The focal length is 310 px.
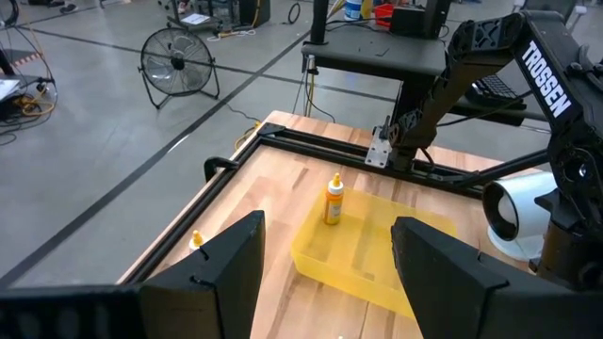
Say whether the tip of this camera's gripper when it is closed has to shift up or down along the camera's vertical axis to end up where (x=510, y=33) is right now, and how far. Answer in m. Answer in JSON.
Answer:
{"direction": "up", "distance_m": 0.179}

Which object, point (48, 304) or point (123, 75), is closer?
point (48, 304)

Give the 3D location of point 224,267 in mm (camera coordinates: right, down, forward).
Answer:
(-17, 20, 65)

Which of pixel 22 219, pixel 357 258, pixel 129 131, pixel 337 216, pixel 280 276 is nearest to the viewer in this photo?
pixel 280 276

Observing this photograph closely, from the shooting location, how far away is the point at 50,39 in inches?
147.33

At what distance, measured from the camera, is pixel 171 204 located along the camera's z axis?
70.44 inches

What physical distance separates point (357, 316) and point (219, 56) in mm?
3642

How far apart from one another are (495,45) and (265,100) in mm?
2556

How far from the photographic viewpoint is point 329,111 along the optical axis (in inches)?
104.21

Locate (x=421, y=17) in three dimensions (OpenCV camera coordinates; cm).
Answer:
(42.2, -55.7, 108.8)

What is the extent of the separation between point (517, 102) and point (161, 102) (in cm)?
261.2

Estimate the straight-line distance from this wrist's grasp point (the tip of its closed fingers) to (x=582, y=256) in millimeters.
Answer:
282

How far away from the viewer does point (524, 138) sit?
2.469 m

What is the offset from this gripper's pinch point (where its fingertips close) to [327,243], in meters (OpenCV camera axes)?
(0.034, 0.117, 0.474)

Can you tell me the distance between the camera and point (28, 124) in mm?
2359

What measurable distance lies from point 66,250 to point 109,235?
199 millimetres

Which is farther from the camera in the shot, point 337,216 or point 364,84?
point 364,84

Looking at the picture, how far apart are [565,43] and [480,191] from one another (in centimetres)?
43.1

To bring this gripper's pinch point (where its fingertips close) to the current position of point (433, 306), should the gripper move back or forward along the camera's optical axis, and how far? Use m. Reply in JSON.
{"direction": "back", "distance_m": 0.030}

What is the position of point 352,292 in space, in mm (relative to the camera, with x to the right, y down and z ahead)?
(79, 195, 495)

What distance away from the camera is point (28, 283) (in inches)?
54.77

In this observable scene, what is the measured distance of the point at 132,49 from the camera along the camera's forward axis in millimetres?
3602

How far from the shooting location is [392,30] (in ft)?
3.764

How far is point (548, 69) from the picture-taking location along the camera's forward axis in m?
0.300

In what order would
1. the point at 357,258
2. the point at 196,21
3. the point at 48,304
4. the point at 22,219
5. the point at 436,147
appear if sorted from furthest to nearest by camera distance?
the point at 196,21
the point at 22,219
the point at 436,147
the point at 357,258
the point at 48,304

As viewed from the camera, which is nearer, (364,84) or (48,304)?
(48,304)

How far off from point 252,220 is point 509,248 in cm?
63.8
